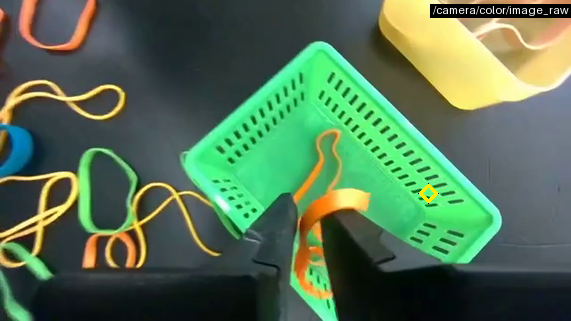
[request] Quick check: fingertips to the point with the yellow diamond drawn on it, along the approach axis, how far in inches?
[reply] 3.0 inches
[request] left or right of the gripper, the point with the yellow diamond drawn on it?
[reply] right
